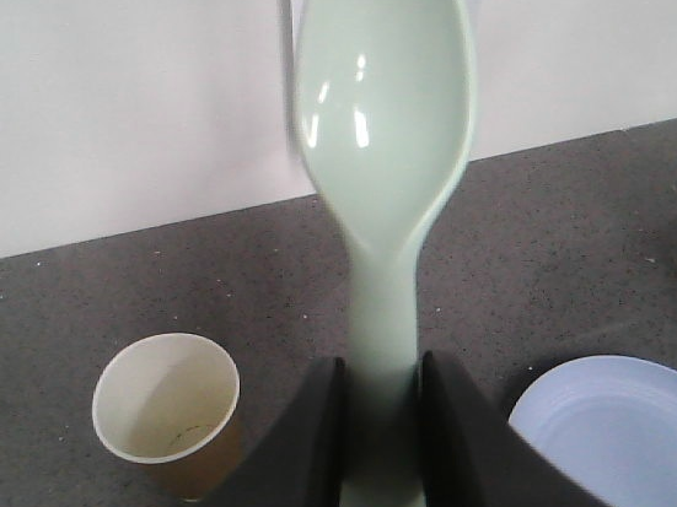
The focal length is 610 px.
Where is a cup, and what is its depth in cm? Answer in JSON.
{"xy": [165, 397], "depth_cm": 43.5}
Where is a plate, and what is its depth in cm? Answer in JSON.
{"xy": [629, 427], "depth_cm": 49.8}
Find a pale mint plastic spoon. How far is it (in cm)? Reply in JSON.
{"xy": [386, 63], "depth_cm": 12.8}
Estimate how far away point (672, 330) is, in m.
0.575
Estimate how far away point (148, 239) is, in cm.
59.8
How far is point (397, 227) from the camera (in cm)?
12.0
